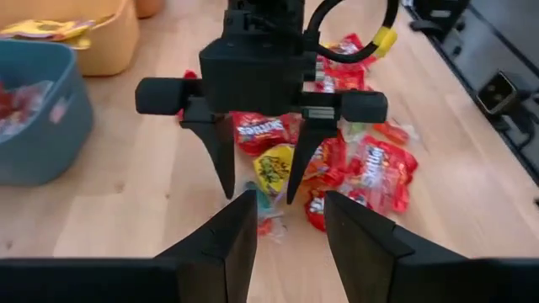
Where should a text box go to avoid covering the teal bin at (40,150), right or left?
right

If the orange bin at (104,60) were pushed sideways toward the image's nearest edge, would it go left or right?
left

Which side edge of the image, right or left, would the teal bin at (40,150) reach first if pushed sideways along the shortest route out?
left

